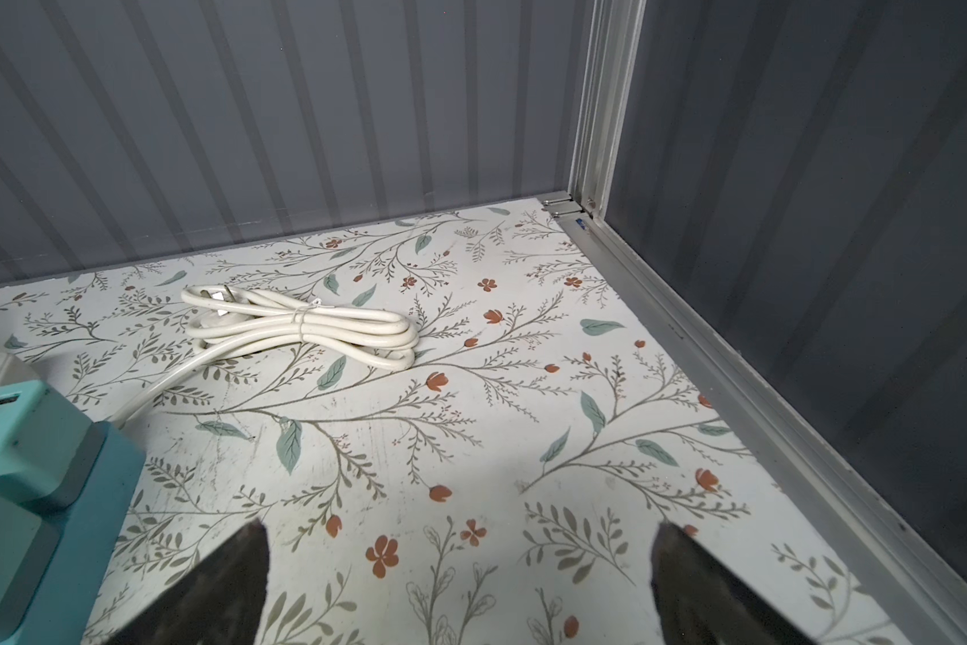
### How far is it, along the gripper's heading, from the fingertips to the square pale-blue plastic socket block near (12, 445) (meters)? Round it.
0.07 m

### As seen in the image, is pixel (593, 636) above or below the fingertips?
below

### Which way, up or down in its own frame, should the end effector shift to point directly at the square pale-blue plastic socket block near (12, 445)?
down

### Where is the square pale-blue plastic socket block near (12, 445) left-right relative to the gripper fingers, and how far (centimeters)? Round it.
19 cm left

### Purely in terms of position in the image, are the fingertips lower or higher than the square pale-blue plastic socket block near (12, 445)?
lower

